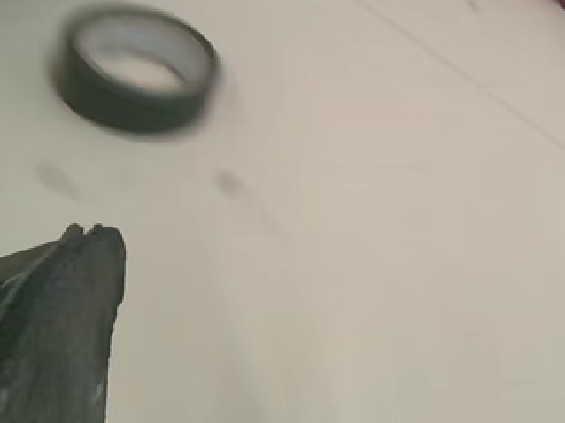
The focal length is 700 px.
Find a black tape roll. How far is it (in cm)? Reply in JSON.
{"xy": [110, 38], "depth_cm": 23.8}
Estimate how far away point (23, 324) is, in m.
0.065
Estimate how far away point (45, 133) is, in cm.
21.0
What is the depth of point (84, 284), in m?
0.084
